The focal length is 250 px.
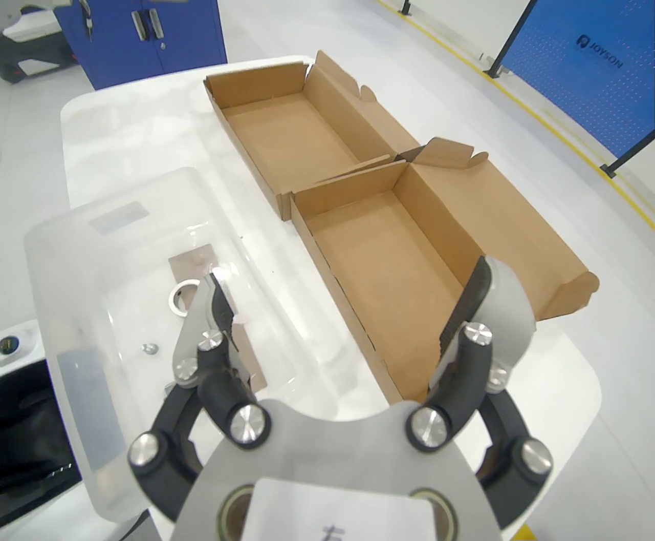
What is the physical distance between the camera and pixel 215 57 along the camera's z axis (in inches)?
48.56

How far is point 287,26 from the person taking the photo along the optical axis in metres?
2.278

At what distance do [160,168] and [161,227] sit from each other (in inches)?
5.51

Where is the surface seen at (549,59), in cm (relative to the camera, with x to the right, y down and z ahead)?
(194.4, -178.7, 207.9)

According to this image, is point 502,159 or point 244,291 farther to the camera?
point 502,159

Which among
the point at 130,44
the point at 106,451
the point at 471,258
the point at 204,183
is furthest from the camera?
the point at 130,44

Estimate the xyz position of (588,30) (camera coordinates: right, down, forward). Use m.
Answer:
(2.047, -1.826, 1.749)

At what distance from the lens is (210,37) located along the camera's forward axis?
1138 millimetres

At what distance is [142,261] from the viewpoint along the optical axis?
32.9 cm

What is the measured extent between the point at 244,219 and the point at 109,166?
0.840 feet

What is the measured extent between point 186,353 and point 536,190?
224.6 centimetres

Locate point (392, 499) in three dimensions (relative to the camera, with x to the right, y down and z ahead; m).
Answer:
(0.011, 0.047, 0.045)

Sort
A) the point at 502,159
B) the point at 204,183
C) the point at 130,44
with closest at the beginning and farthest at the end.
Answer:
the point at 204,183
the point at 130,44
the point at 502,159

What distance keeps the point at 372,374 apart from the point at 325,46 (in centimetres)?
280.2

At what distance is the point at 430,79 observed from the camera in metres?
2.190

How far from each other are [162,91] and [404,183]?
0.545 meters

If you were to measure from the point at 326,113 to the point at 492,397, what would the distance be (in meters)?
0.576

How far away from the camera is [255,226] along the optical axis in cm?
38.9

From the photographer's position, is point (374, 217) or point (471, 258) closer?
point (471, 258)

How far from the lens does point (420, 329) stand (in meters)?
0.352

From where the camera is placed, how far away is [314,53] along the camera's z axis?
6.852 ft

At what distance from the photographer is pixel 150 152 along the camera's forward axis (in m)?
0.417

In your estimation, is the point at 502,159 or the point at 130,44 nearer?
the point at 130,44
